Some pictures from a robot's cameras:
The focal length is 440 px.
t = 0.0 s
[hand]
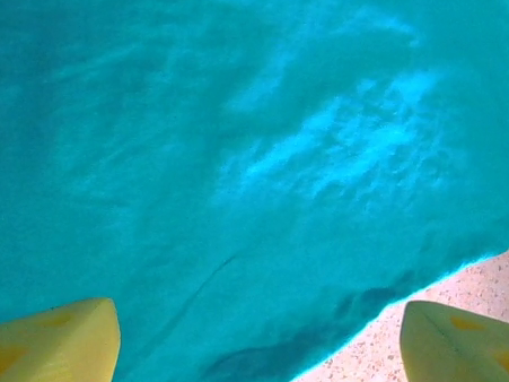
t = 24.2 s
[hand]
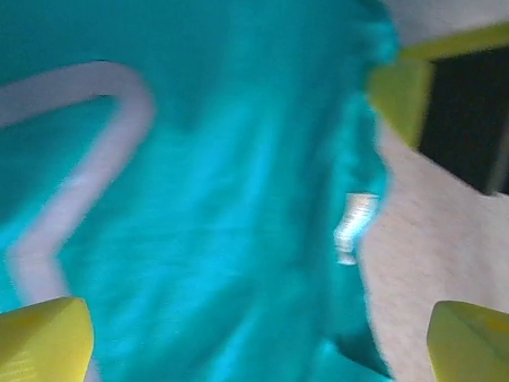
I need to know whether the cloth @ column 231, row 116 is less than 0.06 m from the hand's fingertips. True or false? False.
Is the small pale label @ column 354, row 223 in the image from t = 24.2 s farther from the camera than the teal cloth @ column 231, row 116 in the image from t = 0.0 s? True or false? True.
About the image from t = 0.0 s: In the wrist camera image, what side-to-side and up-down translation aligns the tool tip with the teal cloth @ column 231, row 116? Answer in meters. 0.013 m to the left; 0.001 m up.
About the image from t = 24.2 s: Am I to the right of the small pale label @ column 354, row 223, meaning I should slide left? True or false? False.
